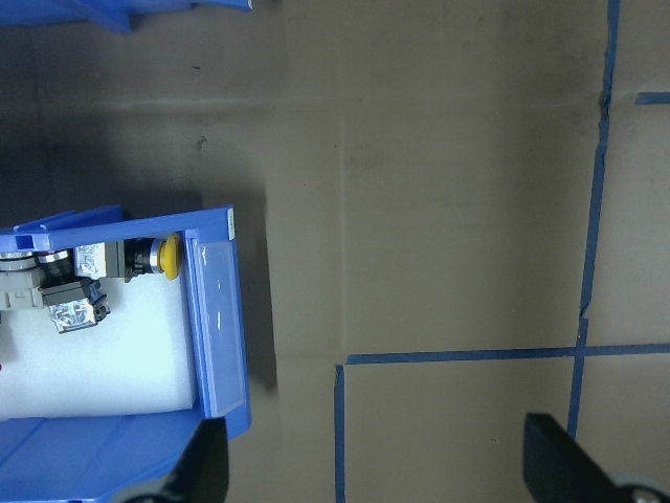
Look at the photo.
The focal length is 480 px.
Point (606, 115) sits 42.8 centimeters from the camera.
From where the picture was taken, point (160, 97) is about 41.3 centimeters away.
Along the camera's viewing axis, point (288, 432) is 48.9 centimeters out.
